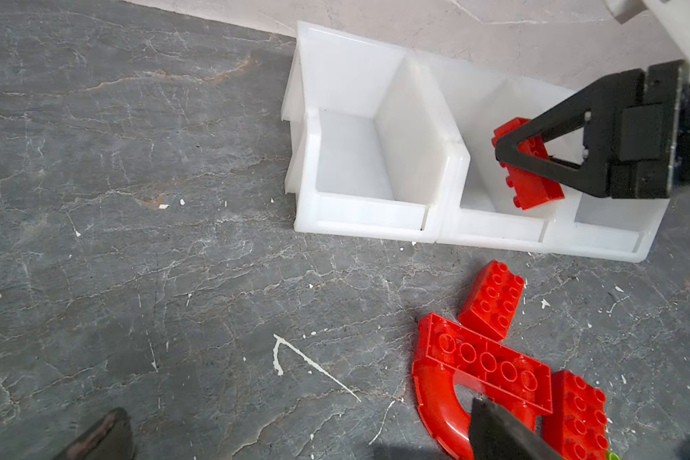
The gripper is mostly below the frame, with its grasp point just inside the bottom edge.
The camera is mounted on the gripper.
> Tell me if the red brick seen at x=529, y=176 is further right than the fingers. Return a boolean.
true
> how far in front of the tool tip is the red brick seen at x=529, y=176, along the approach
Give it in mm. A rough figure will do. Reply in plain English.
The approach depth from the fingertips to the red brick seen at x=529, y=176 is about 184 millimeters.
> how much up/down does the arm need to go, in the tool frame, to face the red brick seen at x=529, y=176 straight on
Give it in mm. A rough figure will do. Reply in plain English.
The TCP, moving up or down in the tool frame to center on the red brick seen at x=529, y=176, needs to go 9 millimeters up.
